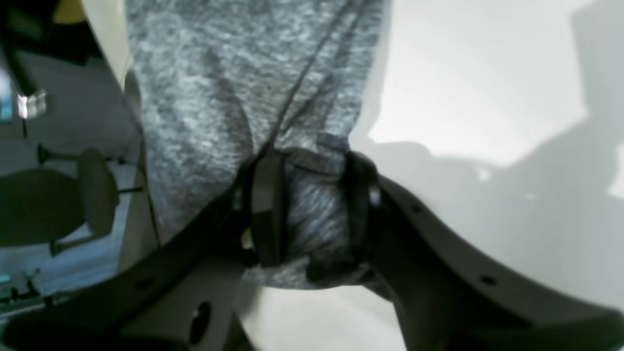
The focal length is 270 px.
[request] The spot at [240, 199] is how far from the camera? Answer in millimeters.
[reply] Roughly 84 millimeters.
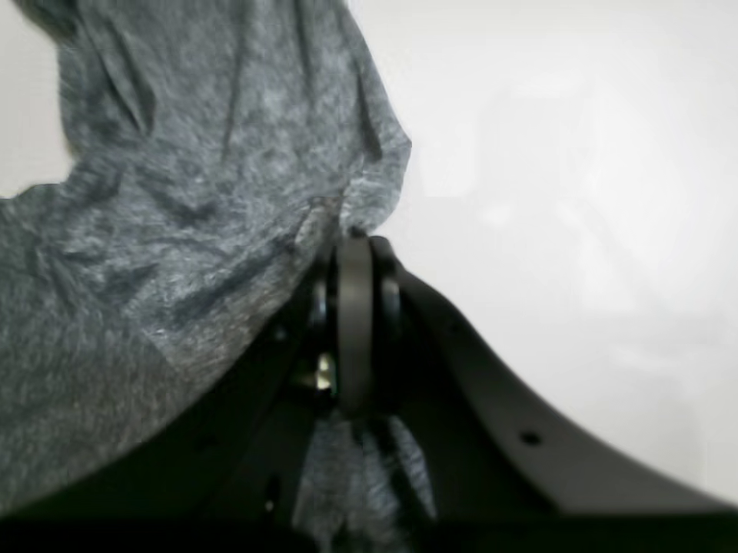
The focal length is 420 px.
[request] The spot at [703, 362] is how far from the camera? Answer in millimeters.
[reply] Roughly 160 millimeters.
